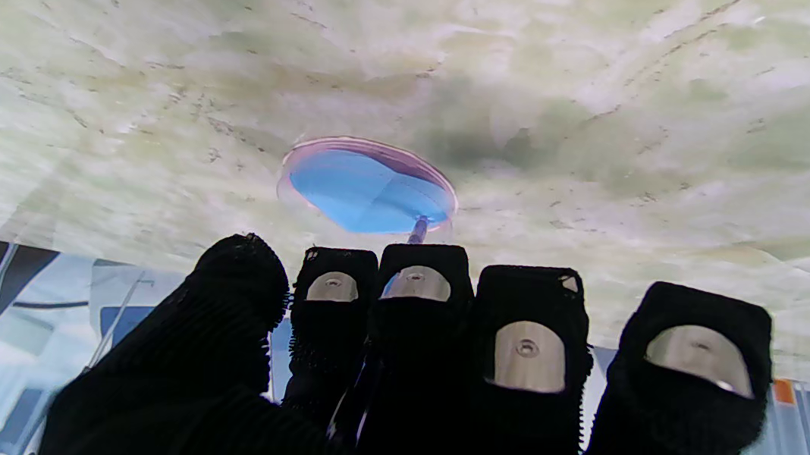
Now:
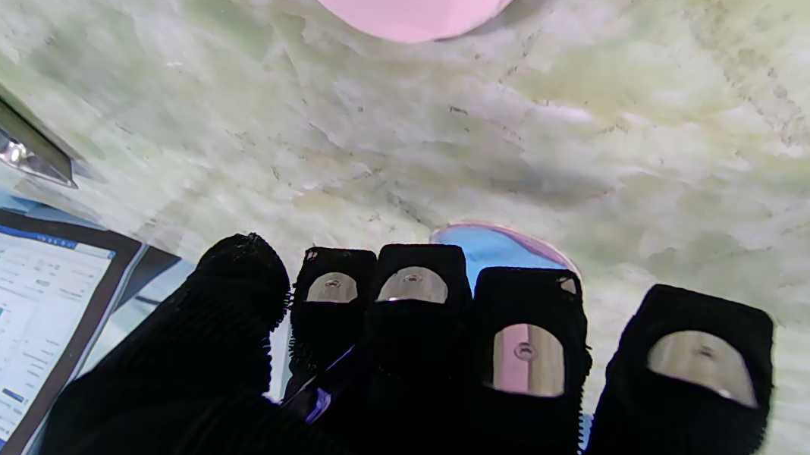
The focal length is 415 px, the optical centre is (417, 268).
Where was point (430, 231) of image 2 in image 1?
[279, 161]
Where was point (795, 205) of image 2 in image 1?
[630, 47]
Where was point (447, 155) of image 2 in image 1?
[250, 52]
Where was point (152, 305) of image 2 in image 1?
[35, 309]
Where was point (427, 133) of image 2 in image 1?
[214, 24]
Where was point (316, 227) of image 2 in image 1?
[159, 180]
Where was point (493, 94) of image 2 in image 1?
out of view
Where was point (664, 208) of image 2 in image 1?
[501, 79]
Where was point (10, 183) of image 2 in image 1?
out of view
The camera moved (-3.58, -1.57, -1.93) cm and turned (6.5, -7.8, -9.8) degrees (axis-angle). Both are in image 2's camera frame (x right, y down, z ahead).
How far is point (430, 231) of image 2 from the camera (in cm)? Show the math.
In image 1: (279, 161)
Lens distortion: small
Without the rotation = (279, 161) rotated by (-6.5, 7.8, 9.8) degrees = (357, 197)
Shift in x = 357 - 430 = -73 px
Pixels from centre = 357 - 417 = -60 px
Depth = (focal length · move right - pixels from centre · move ahead) / shift = (415 · (-3.58) - (-60) · (-1.93)) / (-73) = (-1485.7 - 115.8) / (-73) = -1601.5 / (-73) = 21.9 cm
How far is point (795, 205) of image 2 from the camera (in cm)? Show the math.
In image 1: (630, 47)
Lens distortion: small
Without the rotation = (630, 47) rotated by (-6.5, 7.8, 9.8) degrees = (727, 133)
Shift in y = 133 - 205 = -72 px
Pixels from centre = 133 - 268 = -135 px
Depth = (focal length · move down - pixels from centre · move ahead) / shift = (415 · (-1.57) - (-135) · (-1.93)) / (-72) = (-651.55 - 260.55) / (-72) = -912.1 / (-72) = 12.7 cm
